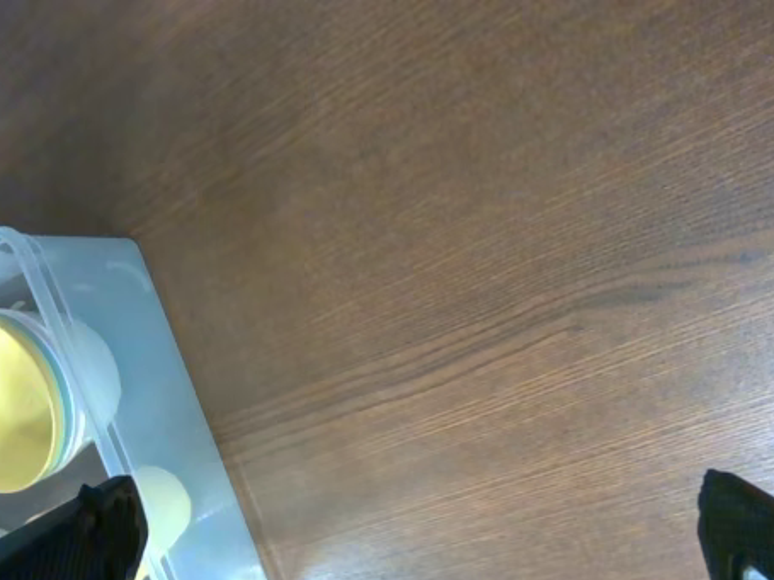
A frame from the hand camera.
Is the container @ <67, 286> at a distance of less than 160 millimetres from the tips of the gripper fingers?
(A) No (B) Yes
A
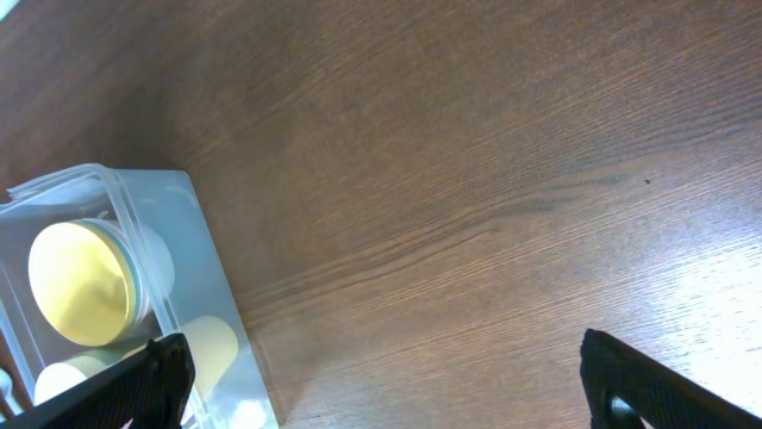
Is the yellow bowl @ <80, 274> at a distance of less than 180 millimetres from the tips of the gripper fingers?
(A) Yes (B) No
B
